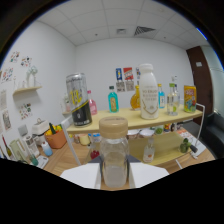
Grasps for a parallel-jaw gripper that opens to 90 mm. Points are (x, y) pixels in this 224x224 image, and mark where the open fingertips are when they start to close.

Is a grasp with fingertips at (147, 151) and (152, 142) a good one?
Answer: Yes

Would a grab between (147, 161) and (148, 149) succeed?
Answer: No

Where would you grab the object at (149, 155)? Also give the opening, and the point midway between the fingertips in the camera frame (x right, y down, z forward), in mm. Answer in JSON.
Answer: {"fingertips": [[141, 146], [158, 148]], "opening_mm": 60, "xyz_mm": [122, 113, 248]}

